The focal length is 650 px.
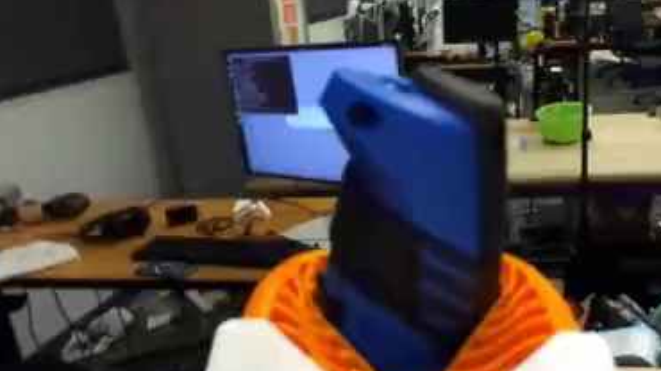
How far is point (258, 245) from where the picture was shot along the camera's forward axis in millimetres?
1766

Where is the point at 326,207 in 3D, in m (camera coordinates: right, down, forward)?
(-0.011, 0.070, 2.021)

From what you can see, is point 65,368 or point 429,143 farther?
point 65,368

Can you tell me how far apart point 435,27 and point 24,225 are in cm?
439.9

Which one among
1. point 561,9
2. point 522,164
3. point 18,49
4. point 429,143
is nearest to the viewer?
point 429,143

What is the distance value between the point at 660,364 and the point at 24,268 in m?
1.563

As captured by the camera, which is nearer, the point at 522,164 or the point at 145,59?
the point at 522,164

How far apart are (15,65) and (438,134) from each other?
2938 millimetres

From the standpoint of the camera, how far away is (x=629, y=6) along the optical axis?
6.460 metres

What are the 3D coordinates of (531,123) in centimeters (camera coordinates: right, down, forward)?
(91.6, -28.2, 292.6)

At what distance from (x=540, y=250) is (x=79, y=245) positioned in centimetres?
182.0

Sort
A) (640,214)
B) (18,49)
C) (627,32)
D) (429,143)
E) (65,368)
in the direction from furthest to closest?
(627,32), (18,49), (640,214), (65,368), (429,143)

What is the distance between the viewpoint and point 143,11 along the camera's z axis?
350.3cm

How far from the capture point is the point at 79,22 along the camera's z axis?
317.0 centimetres

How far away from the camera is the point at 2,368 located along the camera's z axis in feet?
6.347

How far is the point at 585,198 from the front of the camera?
2.156 m

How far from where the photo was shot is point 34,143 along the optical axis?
9.169 ft

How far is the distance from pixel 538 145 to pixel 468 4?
3273 mm

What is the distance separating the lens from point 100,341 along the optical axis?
9.424 ft

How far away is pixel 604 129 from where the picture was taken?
8.887ft

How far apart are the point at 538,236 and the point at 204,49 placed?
1917 mm

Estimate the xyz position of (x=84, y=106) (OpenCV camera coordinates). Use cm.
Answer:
(-110.8, -35.8, 311.3)

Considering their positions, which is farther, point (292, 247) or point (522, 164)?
point (522, 164)
